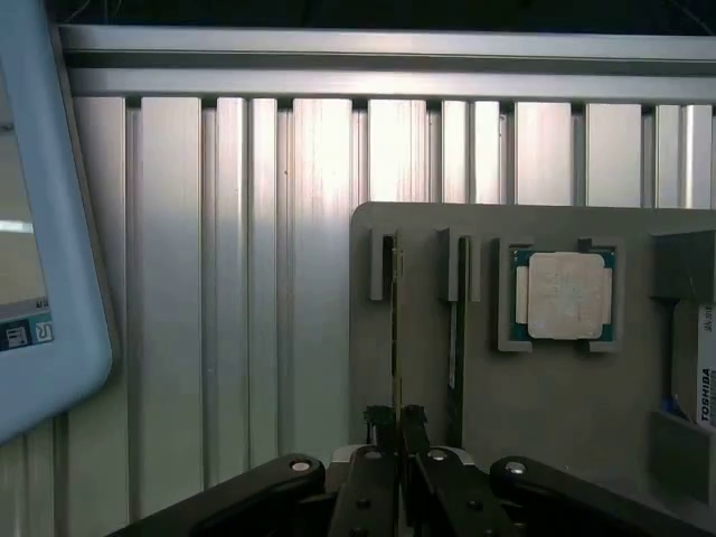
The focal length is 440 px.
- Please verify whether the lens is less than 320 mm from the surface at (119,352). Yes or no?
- yes
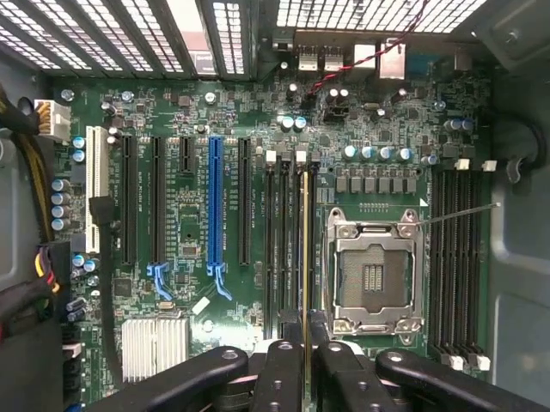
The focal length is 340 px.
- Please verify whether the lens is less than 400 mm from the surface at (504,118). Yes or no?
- yes
